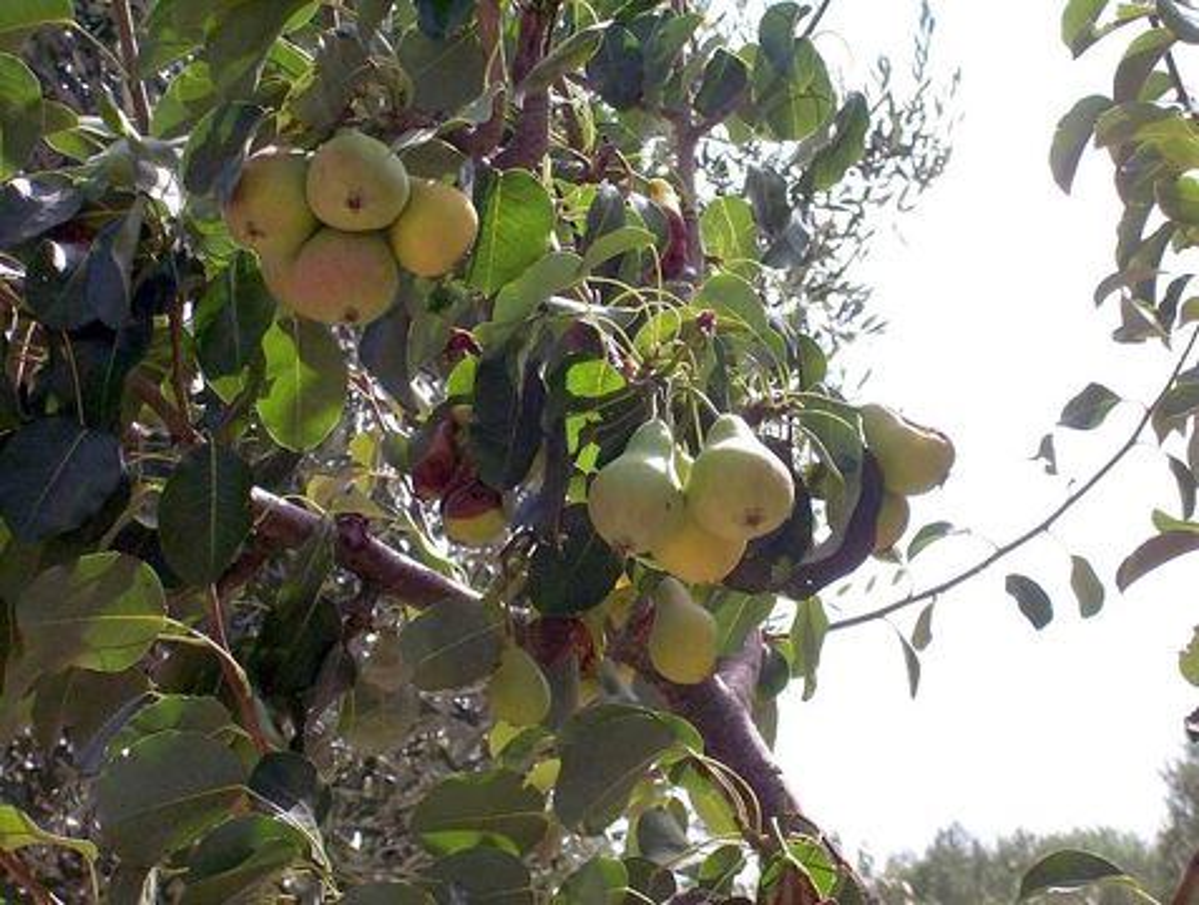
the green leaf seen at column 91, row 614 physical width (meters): 0.05
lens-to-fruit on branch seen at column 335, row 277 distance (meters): 1.30
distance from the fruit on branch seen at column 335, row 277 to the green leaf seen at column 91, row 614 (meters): 0.19
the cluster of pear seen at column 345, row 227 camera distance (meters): 1.30
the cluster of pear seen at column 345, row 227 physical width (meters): 0.11
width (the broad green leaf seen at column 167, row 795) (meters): 0.05
